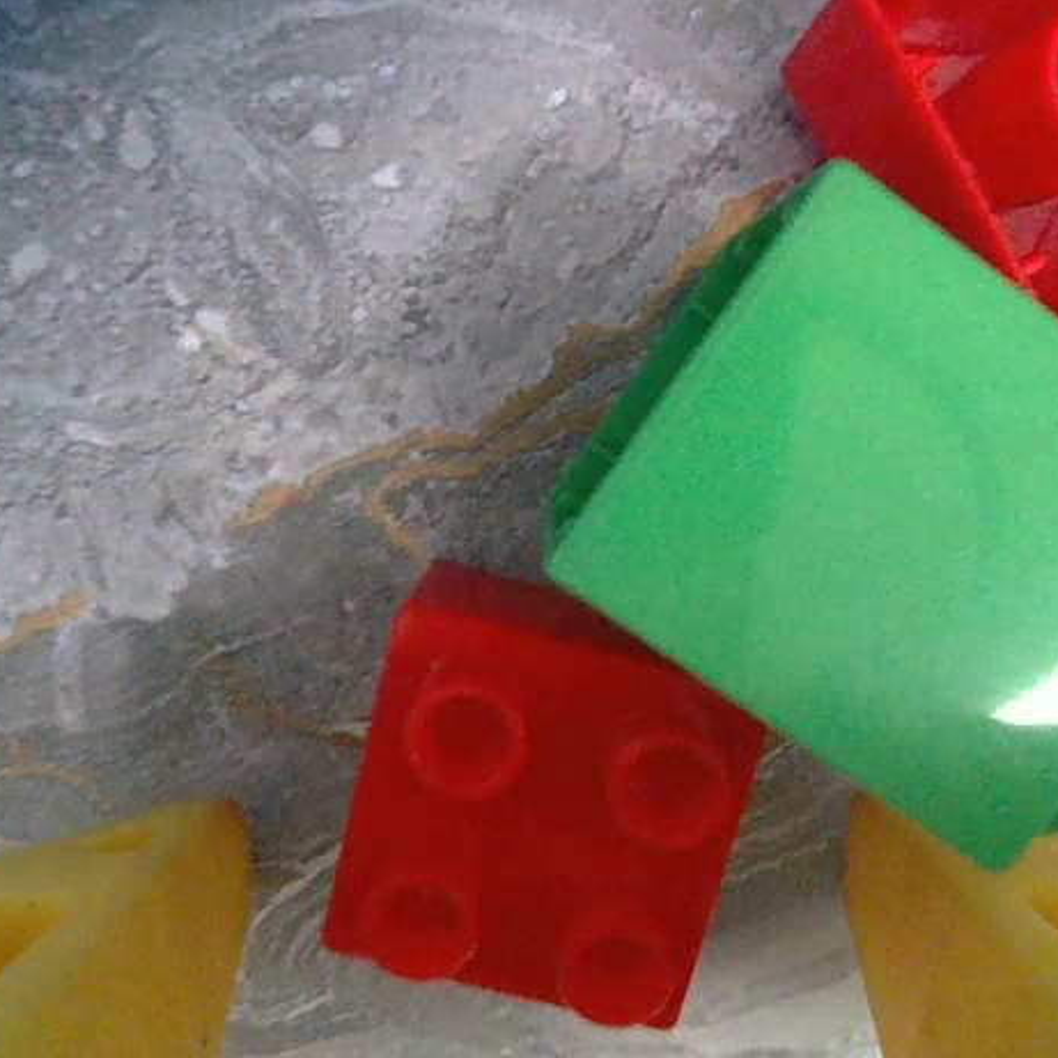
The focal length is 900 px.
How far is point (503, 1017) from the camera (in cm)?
9.7
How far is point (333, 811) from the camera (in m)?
0.094
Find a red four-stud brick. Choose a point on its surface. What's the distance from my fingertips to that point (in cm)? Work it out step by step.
Where the fingertips would meet: pixel (542, 847), depth ≈ 9.3 cm
Red four-stud brick: pixel (542, 795), depth ≈ 7.2 cm
Ahead = object depth − fingertip depth = 7.2 − 9.3 = -2.1 cm
Right of the fingertips ≈ 0.0 cm
Down from the fingertips ≈ -1.2 cm
Straight-line distance = √(ahead² + right² + down²) = √((-2.1)² + 0.0² + (-1.2)²) = 2.4 cm
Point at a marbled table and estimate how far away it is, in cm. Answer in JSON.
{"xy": [129, 301], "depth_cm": 8.7}
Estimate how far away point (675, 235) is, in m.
0.085
